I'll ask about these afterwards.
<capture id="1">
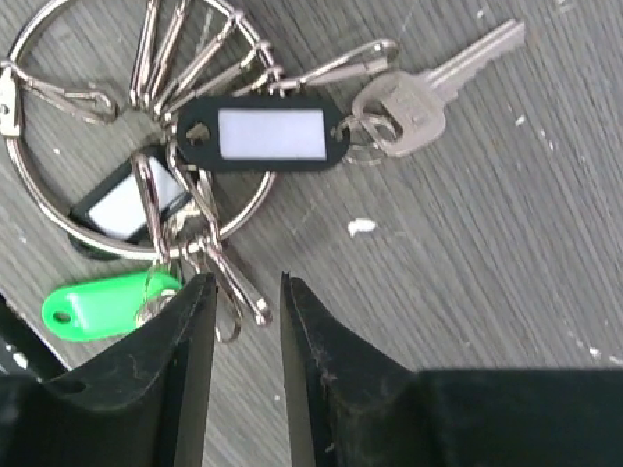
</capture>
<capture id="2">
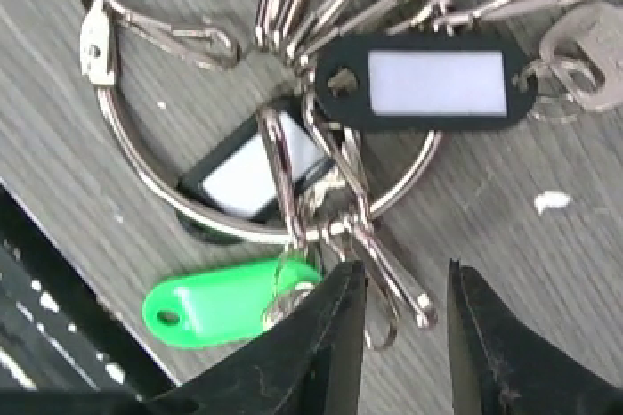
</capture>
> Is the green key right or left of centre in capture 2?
left
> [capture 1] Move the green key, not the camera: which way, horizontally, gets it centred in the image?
right
